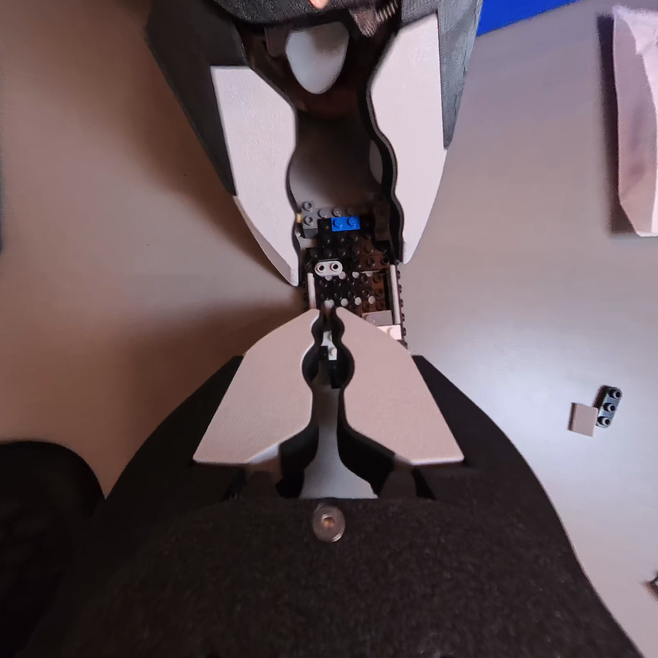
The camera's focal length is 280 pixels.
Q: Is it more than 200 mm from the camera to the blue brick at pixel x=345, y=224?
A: no
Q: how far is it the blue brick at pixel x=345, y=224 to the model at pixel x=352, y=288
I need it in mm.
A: 37 mm
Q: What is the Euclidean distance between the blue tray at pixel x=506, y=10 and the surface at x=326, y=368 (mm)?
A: 231 mm
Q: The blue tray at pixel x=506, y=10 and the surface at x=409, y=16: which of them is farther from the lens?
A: the blue tray at pixel x=506, y=10
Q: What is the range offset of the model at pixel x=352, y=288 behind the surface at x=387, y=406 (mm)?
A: 82 mm
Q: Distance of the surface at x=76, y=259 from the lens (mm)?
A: 166 mm
